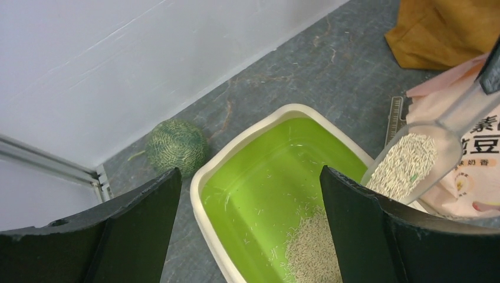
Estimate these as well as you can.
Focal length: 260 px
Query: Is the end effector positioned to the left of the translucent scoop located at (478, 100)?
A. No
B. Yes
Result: B.
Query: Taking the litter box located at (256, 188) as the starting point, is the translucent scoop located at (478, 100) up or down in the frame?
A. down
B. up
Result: B.
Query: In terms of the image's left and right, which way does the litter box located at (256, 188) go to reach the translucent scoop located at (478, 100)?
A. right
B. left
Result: A.
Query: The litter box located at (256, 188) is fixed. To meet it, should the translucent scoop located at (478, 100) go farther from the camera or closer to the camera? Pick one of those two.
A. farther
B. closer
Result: A.
